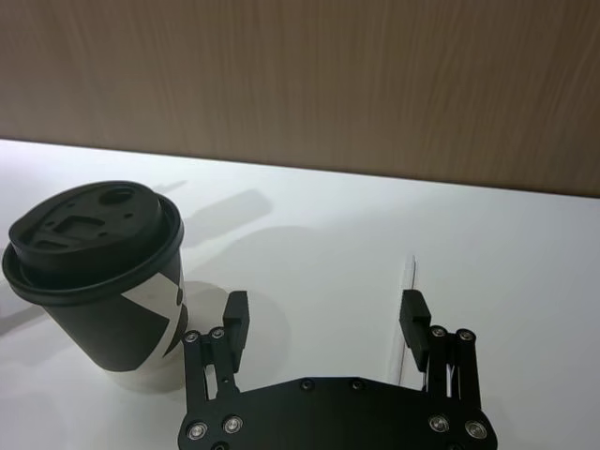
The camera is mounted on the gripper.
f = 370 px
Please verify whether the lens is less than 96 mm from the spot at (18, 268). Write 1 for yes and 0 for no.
0

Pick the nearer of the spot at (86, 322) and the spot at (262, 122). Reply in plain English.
The spot at (86, 322), I think.

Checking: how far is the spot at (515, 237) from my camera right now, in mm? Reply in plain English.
Around 348 mm.

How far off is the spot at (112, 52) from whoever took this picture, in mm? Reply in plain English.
About 414 mm.

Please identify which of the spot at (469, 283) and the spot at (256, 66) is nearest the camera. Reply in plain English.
The spot at (469, 283), it seems.

